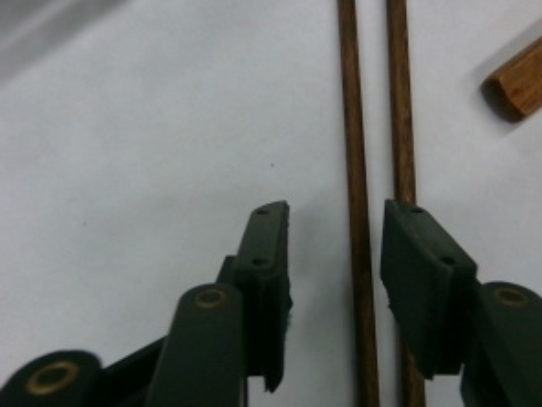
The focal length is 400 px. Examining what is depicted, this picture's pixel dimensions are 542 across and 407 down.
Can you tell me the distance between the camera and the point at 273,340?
0.244 ft

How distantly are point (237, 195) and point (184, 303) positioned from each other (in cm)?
5.7

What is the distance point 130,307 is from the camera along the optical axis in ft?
0.411

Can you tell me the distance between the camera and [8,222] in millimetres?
127

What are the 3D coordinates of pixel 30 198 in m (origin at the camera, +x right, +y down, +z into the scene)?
(-0.073, -0.001, 0.126)

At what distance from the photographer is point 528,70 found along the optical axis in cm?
10.7

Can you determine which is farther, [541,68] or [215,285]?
[541,68]

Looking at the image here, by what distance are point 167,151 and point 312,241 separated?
52 mm

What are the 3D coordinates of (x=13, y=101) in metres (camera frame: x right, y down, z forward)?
(-0.077, -0.031, 0.125)

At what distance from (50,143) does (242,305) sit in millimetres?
91

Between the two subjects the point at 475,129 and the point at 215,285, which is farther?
the point at 475,129

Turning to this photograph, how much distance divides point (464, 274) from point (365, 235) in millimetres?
53

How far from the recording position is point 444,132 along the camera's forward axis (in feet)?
0.386

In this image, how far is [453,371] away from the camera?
2.89 inches

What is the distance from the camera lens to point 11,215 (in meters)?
0.126

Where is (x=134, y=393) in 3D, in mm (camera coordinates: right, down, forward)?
(-22, 30, 65)

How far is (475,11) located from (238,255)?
0.104 meters

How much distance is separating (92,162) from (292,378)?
90mm

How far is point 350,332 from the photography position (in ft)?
0.400

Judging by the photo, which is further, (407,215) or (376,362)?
(376,362)

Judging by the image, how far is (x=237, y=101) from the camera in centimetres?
12.1
